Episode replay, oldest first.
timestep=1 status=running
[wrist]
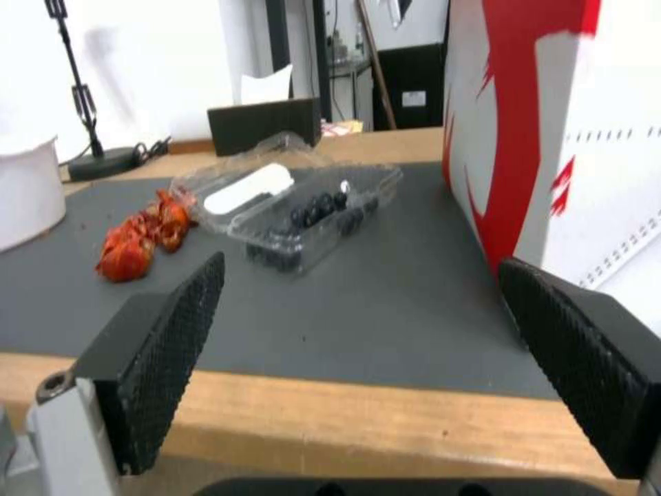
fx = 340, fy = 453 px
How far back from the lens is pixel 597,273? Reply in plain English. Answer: 186 mm.
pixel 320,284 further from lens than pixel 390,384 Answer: yes
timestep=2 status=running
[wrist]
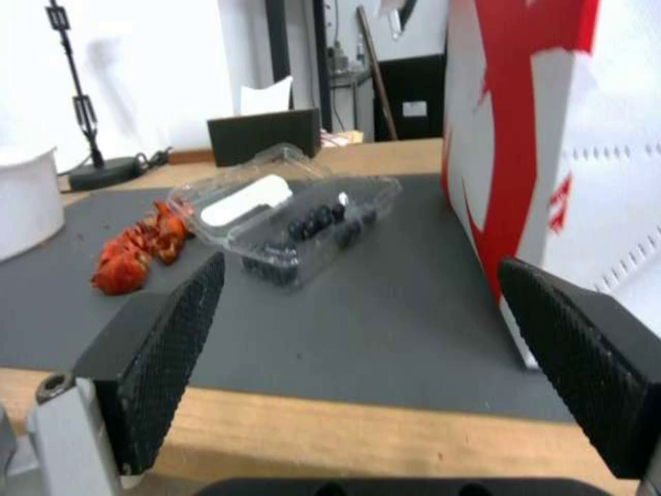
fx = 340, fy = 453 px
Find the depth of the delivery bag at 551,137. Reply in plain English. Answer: Roughly 168 mm from the viewpoint.
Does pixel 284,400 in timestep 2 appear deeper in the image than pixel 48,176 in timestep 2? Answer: no
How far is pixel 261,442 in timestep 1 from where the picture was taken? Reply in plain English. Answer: That's 193 mm.
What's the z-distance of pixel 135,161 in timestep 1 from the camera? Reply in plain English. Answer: The depth is 751 mm.
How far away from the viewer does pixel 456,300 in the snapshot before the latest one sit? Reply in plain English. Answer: Pixel 456,300 in the snapshot before the latest one sits about 258 mm away.
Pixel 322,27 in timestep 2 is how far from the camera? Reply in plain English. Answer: It's 1301 mm away.
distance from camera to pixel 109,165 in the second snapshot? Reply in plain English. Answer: It's about 755 mm away.
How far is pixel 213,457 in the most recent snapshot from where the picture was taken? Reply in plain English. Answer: Pixel 213,457 in the most recent snapshot sits about 193 mm away.
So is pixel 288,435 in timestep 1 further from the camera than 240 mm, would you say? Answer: no
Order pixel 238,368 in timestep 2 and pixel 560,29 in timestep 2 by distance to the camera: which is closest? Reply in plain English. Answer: Pixel 560,29 in timestep 2 is the nearer one.
